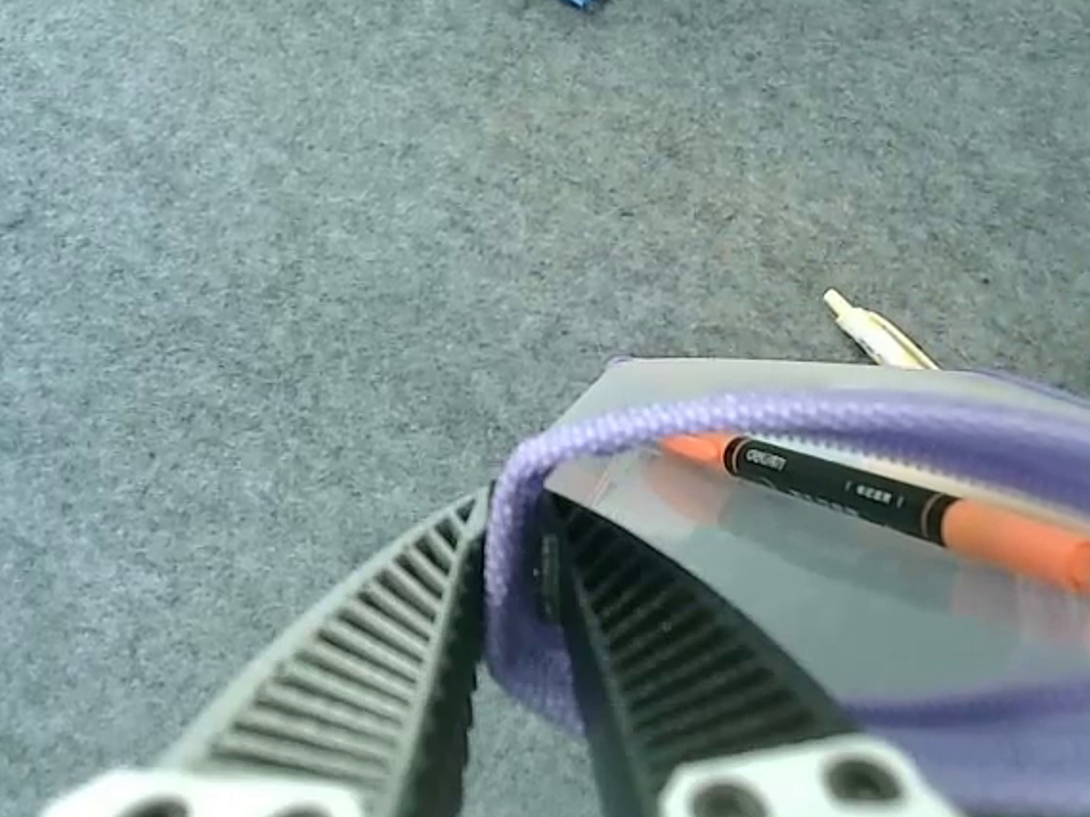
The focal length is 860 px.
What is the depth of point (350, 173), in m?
0.34
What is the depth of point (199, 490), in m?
0.28
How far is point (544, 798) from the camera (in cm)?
25.2
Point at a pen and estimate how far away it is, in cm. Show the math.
Pixel: (871, 330)
Edge pixels: (826, 291), (914, 369)
Span in the image = √((914 - 826)² + (369 - 291)²) = 118 px
Actual span ≈ 4.2 cm
Depth = focal length · actual span / span in the image = 860 · 4.2 / 118 = 30.6 cm
